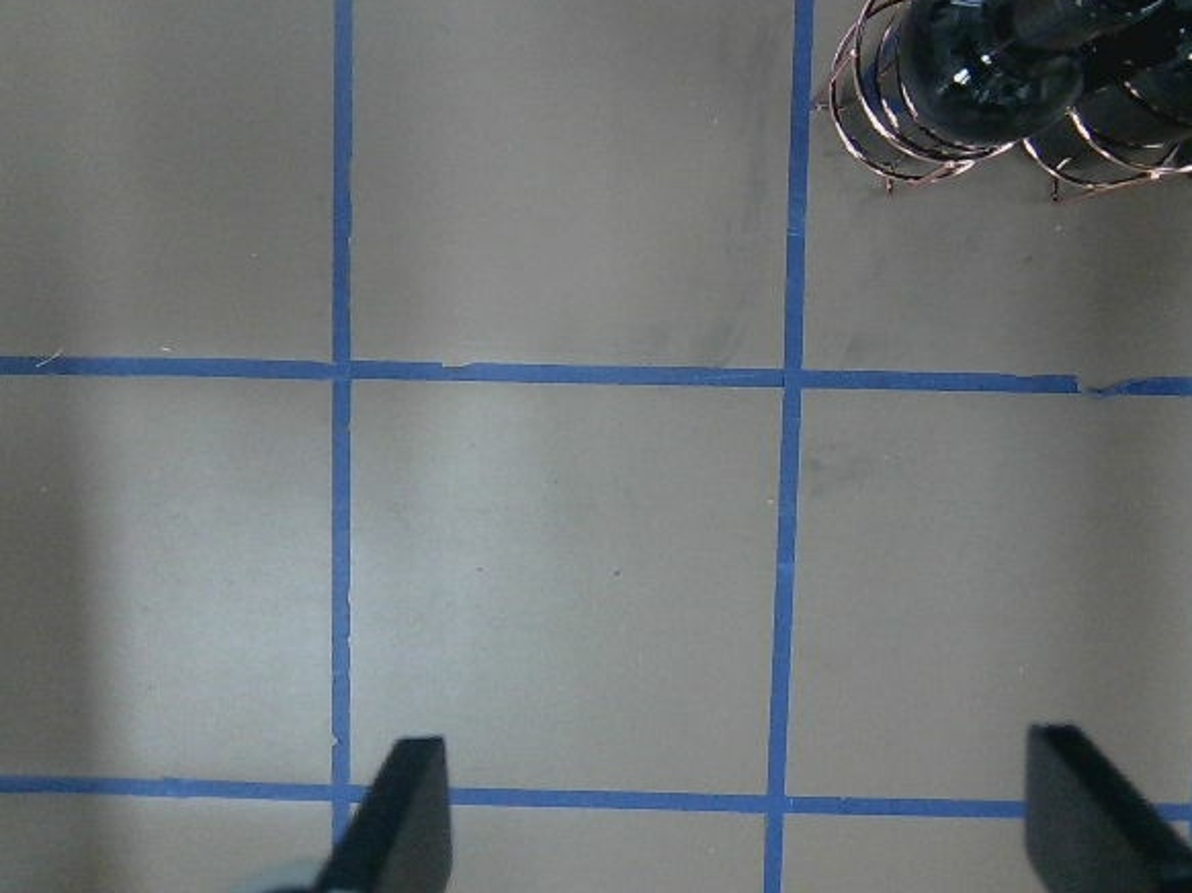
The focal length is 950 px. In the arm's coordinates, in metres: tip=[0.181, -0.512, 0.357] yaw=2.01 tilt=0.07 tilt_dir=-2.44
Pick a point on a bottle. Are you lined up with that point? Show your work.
Bottle: pixel (980, 68)
Where the gripper would land: (697, 492)
Gap right in the image ~ 0.098 m
Gap up in the image ~ 0.168 m
Image right, in the arm's axes = (cos(yaw), sin(yaw)) = (cos(2.01), sin(2.01)) = (-0.425, 0.905)
Image up, in the arm's axes = (-sin(yaw), cos(yaw)) = (-0.905, -0.425)
Move = gap right * image right + gap up * image up = 0.098 * (-0.425, 0.905) + 0.168 * (-0.905, -0.425) = (-0.194, 0.017) m
Goal = tip + move = (0.181, -0.512) + (-0.194, 0.017) = (-0.013, -0.495) m
Distance to move = sqrt((-0.194)**2 + 0.017**2) = 0.195 m
Lined up (within 0.02 m)? 0.195 >= 0.02, so no
